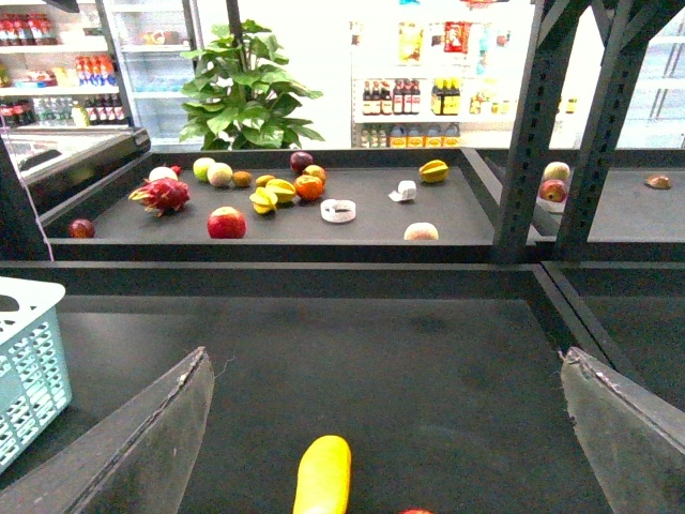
Of point [510, 347] and the mango at pixel [323, 475], the shallower in depth is the mango at pixel [323, 475].
Measured point to point, the mango at pixel [323, 475] and point [608, 374] are 45.9 cm apart.
Between point [590, 130] and point [343, 155], the one lying at greater depth is point [343, 155].
The distance of point [343, 155] from point [362, 212] is about 39.9 cm.
